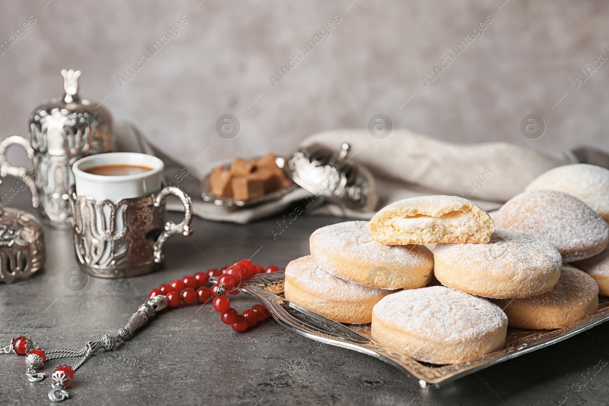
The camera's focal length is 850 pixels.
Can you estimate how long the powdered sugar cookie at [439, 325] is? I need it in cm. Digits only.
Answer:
6.5
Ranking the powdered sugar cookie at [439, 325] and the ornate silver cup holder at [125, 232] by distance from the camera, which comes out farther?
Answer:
ornate silver cup holder
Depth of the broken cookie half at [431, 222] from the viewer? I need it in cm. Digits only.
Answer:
43.9
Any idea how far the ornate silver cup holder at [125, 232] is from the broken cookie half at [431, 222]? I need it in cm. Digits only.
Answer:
19.5
